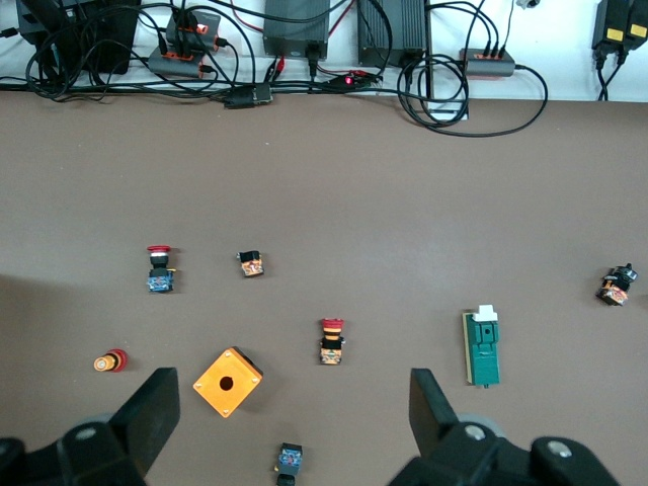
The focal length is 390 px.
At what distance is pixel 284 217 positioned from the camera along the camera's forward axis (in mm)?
716

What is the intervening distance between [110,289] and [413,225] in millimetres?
552

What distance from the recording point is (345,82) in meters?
0.747

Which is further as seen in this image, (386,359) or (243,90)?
(243,90)

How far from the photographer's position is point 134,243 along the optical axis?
696 millimetres

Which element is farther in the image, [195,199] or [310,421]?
[195,199]

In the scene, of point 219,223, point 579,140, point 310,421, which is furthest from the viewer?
point 579,140

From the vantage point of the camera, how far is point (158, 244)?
698 millimetres

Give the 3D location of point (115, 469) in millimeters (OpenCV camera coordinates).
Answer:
(-47, 49, 86)

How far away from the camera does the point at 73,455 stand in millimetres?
98

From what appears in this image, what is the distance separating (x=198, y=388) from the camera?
605 mm

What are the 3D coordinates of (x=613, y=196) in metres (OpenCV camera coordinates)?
(0.552, -0.098, 0.750)

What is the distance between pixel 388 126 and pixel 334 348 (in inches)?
16.77

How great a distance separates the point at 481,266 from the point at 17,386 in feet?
2.717

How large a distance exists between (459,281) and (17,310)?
77.6 centimetres

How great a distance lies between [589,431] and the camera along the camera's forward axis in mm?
683

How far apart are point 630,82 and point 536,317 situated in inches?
20.88

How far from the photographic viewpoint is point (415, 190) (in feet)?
2.411

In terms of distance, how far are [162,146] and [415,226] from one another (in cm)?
49.2

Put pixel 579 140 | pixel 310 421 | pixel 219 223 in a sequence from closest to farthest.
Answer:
pixel 310 421 < pixel 219 223 < pixel 579 140

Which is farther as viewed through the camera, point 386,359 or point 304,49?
point 304,49

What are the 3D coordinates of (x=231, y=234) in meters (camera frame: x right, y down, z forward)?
(-0.172, -0.024, 0.707)

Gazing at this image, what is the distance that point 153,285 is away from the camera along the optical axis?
2.164 ft
